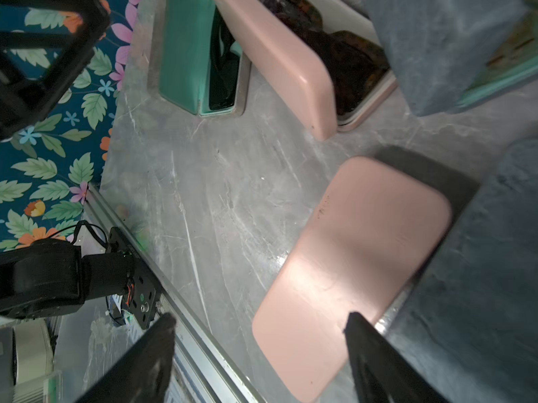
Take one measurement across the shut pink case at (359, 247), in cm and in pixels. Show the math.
True size: about 15.6 cm
Opposite edges: (276, 373), (408, 175)
Apparent size = sqrt((408 - 276)^2 + (373 - 175)^2) = 238 px
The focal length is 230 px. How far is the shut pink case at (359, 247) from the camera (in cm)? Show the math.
Distance = focal length * true size / apparent size = 230 * 15.6 / 238 = 15.1 cm
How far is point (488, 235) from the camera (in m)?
0.105
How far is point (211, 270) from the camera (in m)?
0.269
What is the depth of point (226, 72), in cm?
26.1
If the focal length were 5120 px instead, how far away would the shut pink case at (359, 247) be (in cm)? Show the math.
Distance = focal length * true size / apparent size = 5120 * 15.6 / 238 = 335.6 cm
